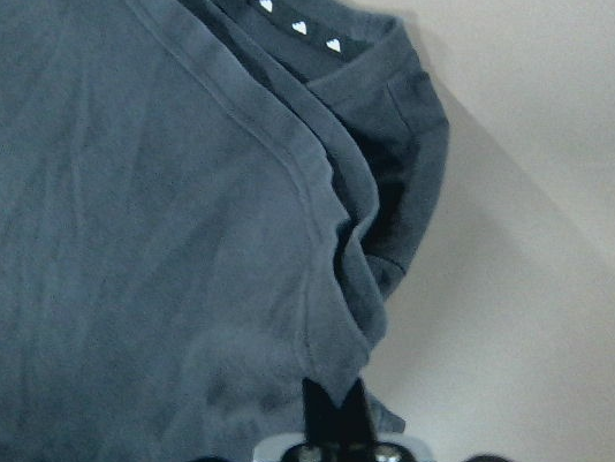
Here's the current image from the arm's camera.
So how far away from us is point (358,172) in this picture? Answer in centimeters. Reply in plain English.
Point (358,172) appears at a camera distance of 22.5 centimeters.
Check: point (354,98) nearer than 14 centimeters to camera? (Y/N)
N.
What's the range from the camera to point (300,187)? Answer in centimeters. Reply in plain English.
In this image, the depth of point (300,187) is roughly 23.2 centimeters.
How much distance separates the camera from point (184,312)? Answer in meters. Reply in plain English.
The z-distance from the camera to point (184,312) is 0.258 meters.
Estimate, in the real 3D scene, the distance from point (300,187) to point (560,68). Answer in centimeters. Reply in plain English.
In the real scene, point (300,187) and point (560,68) are separated by 12.4 centimeters, point to point.
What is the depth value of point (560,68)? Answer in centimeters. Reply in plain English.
The estimated depth of point (560,68) from the camera is 23.1 centimeters.
